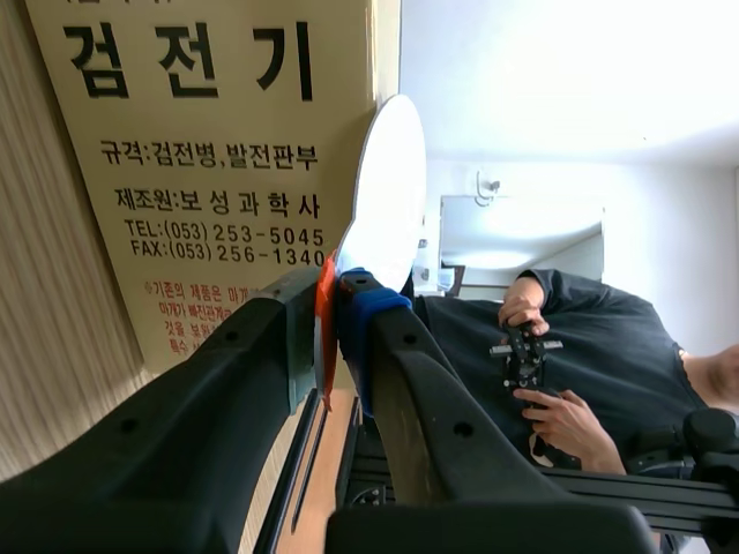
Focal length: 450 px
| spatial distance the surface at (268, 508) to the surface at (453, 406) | 396 mm |
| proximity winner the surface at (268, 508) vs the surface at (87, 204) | the surface at (87, 204) |
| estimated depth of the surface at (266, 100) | 133 mm |
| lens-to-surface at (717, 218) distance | 2411 mm |
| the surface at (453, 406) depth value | 66 mm |
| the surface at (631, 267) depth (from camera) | 2449 mm |
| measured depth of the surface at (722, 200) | 2423 mm |
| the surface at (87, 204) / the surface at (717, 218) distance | 2989 mm |
